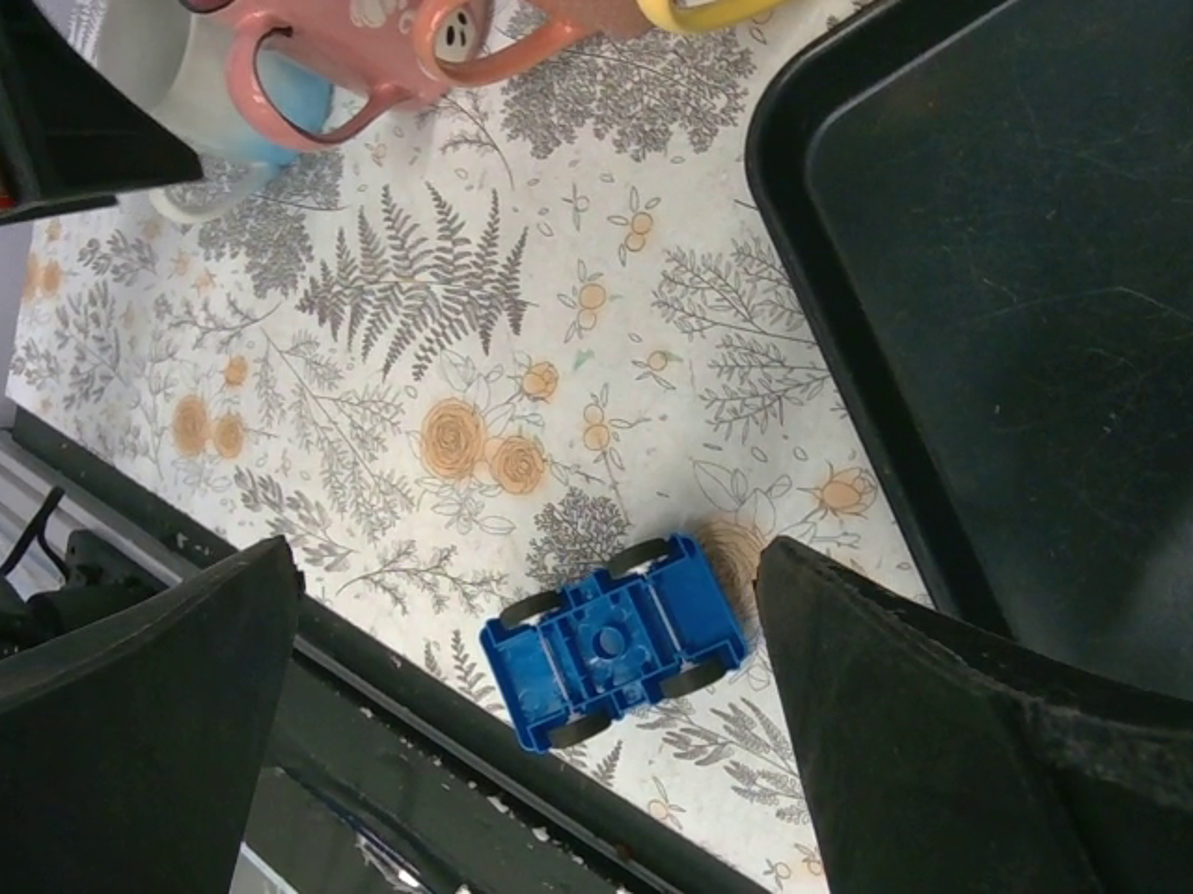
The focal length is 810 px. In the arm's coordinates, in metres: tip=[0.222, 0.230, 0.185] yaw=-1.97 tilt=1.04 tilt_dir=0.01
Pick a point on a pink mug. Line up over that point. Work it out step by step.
Pink mug: pixel (371, 54)
Where the gripper would land: (808, 520)
Offset right in the picture ≈ -0.165 m
Offset up in the picture ≈ 0.202 m
Picture right, in the arm's axes = (cos(yaw), sin(yaw)) = (cos(-1.97), sin(-1.97)) = (-0.389, -0.921)
Picture up, in the arm's axes = (-sin(yaw), cos(yaw)) = (0.921, -0.389)
Move = offset right × picture right + offset up × picture up = -0.165 × (-0.389, -0.921) + 0.202 × (0.921, -0.389) = (0.250, 0.073) m
Goal = tip + move = (0.222, 0.230) + (0.250, 0.073) = (0.472, 0.303) m
Length of the move = √(0.250² + 0.073²) = 0.260 m
Lined up already (within 0.02 m)? 0.260 ≥ 0.02, so no
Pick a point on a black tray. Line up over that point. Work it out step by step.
Black tray: pixel (1029, 168)
Where the gripper would land: (808, 520)
Offset right in the picture ≈ 0.073 m
Offset up in the picture ≈ 0.115 m
Picture right, in the arm's axes = (cos(yaw), sin(yaw)) = (cos(-1.97), sin(-1.97)) = (-0.389, -0.921)
Picture up, in the arm's axes = (-sin(yaw), cos(yaw)) = (0.921, -0.389)
Move = offset right × picture right + offset up × picture up = 0.073 × (-0.389, -0.921) + 0.115 × (0.921, -0.389) = (0.078, -0.112) m
Goal = tip + move = (0.222, 0.230) + (0.078, -0.112) = (0.300, 0.118) m
Length of the move = √(0.078² + (-0.112)²) = 0.136 m
Lined up already (within 0.02 m)? 0.136 ≥ 0.02, so no
